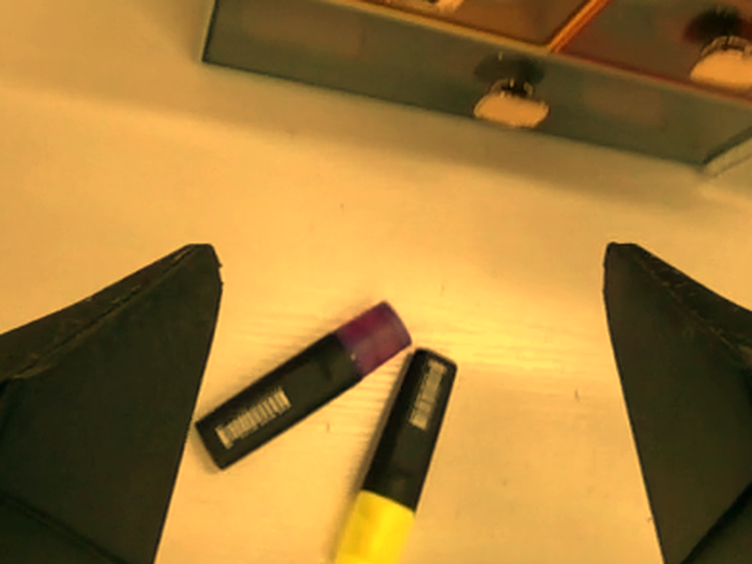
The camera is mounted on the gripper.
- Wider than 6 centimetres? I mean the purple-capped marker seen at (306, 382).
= Nope.
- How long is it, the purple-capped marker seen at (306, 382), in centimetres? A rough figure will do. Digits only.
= 10
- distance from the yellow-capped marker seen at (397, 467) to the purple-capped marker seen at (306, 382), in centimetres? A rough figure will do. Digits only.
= 6
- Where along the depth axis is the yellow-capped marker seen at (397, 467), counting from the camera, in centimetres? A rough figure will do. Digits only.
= 34
